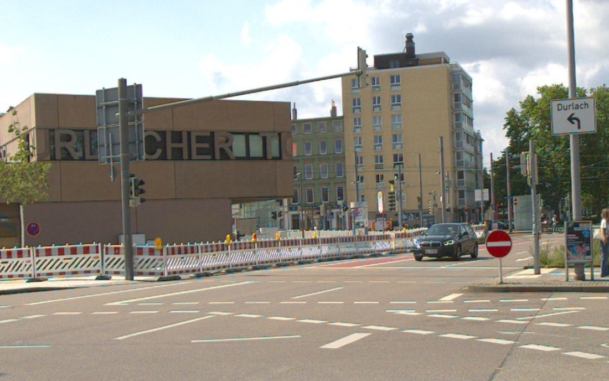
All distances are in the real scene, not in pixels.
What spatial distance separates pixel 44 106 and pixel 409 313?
97.6 feet

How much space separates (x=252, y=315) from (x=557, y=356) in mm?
6383

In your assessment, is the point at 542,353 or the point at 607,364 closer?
the point at 607,364

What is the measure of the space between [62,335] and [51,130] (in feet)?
97.7

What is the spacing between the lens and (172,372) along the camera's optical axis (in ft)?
30.5

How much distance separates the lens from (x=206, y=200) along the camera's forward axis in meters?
44.1

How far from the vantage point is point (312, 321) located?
1376 cm

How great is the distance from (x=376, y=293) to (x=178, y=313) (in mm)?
5089

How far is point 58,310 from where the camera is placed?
16.8m

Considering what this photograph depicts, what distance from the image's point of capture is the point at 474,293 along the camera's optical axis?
18264mm

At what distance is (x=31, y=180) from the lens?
3290cm

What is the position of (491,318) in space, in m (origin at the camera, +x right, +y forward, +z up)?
(2.89, 13.69, -1.88)

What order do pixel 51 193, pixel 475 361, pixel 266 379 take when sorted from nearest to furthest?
pixel 266 379, pixel 475 361, pixel 51 193

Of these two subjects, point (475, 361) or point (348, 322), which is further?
point (348, 322)

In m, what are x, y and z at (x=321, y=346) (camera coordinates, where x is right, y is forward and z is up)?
(0.22, 10.95, -1.83)

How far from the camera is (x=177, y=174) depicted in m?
43.5

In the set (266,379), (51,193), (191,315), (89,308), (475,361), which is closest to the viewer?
(266,379)

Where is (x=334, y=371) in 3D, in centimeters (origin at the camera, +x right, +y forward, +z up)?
(31, 903, -176)

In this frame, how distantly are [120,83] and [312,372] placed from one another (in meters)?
21.6

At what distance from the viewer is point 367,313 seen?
48.7 feet

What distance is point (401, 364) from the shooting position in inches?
374

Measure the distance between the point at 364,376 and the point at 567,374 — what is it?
6.53 ft

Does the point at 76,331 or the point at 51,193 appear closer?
the point at 76,331
